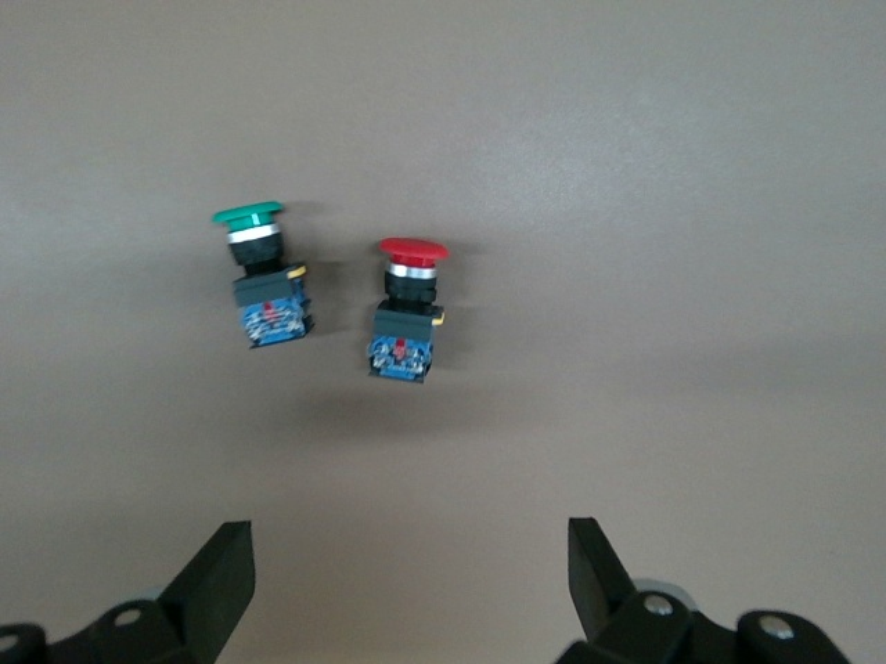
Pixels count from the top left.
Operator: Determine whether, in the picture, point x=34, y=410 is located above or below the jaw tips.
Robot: above
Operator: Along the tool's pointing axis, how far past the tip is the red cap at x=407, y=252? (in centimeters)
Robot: 13.5
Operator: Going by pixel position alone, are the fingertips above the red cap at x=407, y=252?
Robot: no
